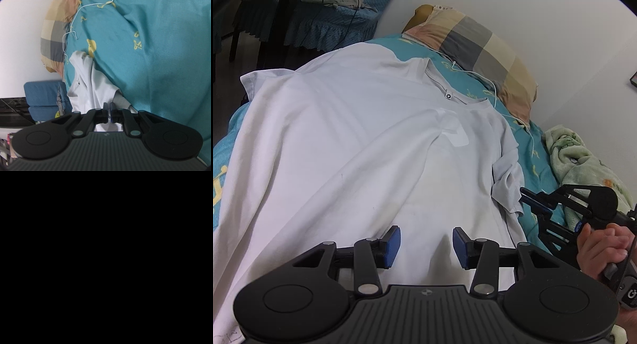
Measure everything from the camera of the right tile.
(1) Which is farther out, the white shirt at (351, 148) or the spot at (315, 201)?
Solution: The white shirt at (351, 148)
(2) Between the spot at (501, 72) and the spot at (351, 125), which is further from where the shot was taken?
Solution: The spot at (501, 72)
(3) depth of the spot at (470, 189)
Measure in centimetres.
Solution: ~24 centimeters
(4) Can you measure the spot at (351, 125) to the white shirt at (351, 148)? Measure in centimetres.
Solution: ~4 centimeters
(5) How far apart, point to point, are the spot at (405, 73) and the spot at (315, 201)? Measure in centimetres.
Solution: ~34 centimeters
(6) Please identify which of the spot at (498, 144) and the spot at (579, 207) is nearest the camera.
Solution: The spot at (579, 207)
